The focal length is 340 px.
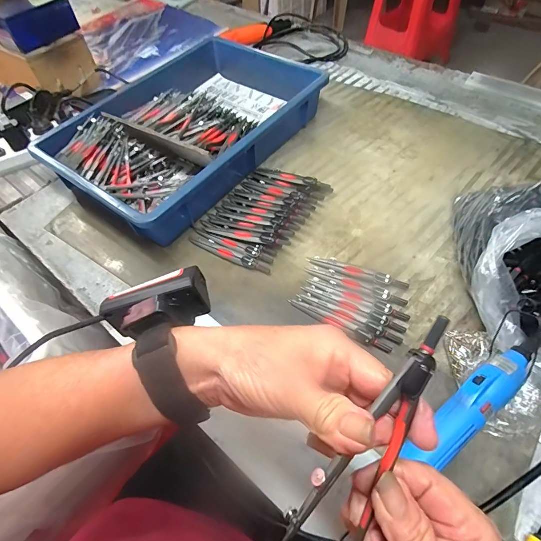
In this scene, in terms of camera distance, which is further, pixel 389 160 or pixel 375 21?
pixel 375 21

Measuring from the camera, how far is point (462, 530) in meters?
0.168

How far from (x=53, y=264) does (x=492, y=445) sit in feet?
1.901

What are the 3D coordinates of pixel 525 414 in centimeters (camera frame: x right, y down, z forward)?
(24.9, 14.1, 33.4)

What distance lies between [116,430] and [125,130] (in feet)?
1.649

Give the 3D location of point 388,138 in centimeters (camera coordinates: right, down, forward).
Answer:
(21.0, -23.5, 61.0)

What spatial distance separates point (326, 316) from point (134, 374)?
0.252 m

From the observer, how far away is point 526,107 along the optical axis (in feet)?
2.031

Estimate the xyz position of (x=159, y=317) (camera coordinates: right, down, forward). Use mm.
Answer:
(-71, 30, 220)

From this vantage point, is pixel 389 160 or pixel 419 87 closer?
pixel 389 160

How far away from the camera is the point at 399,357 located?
38.3 cm

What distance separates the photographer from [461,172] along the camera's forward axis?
0.541 m

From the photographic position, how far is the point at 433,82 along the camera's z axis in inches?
27.09

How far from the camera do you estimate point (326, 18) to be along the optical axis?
2193 mm

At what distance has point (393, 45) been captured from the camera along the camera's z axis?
1.804 meters

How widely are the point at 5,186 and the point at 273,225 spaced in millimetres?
495

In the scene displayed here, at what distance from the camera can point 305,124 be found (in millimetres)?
627

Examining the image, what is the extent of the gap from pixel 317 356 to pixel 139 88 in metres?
0.655

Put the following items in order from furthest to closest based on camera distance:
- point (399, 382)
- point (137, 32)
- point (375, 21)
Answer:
point (375, 21) > point (137, 32) > point (399, 382)

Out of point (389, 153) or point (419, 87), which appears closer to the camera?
point (389, 153)

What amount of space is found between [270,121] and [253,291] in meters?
0.271

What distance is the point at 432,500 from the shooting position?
0.571 feet

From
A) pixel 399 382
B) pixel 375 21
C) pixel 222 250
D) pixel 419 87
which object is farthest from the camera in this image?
pixel 375 21
